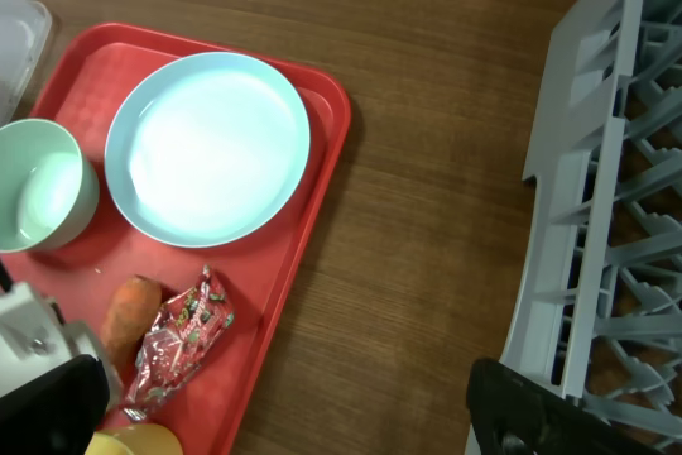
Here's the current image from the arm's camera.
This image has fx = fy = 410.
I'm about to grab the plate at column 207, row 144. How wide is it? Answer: about 185 mm
